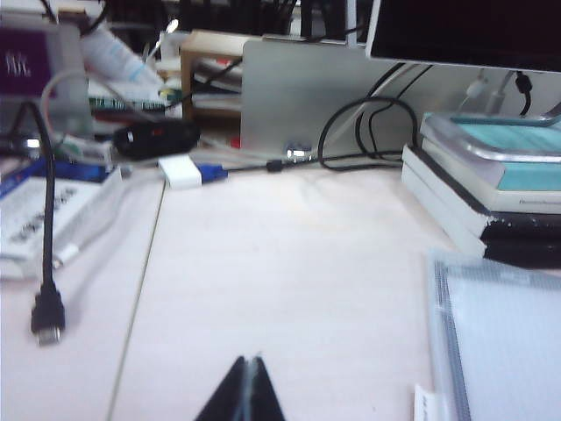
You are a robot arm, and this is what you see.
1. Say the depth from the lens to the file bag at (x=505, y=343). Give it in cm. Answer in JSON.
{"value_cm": 31}
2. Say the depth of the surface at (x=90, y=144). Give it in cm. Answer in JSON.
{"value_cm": 50}
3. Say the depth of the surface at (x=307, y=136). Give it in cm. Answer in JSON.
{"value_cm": 58}
